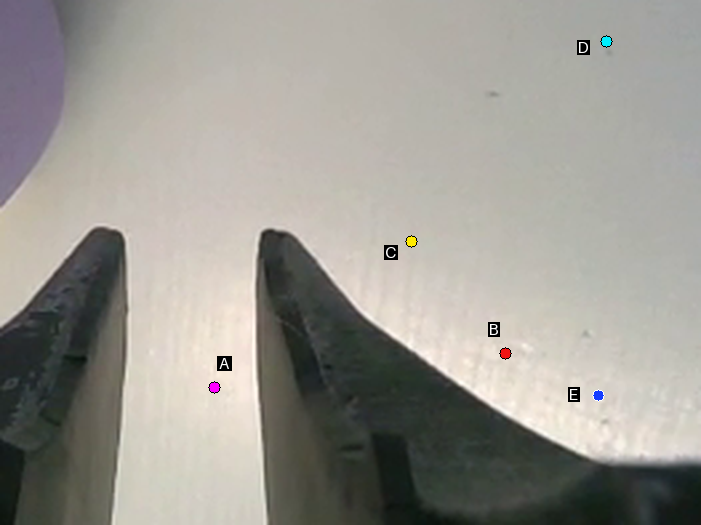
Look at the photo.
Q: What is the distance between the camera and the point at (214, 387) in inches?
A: Approx. 11.5 inches
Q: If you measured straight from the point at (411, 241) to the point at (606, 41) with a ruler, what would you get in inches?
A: Approx. 2.6 inches
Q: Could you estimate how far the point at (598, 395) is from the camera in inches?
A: Approx. 9.8 inches
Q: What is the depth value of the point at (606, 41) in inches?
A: Approx. 8.7 inches
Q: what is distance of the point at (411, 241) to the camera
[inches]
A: Approx. 10.0 inches
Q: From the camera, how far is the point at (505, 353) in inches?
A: Approx. 10.0 inches
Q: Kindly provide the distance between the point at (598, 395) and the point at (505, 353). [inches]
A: Approx. 0.9 inches
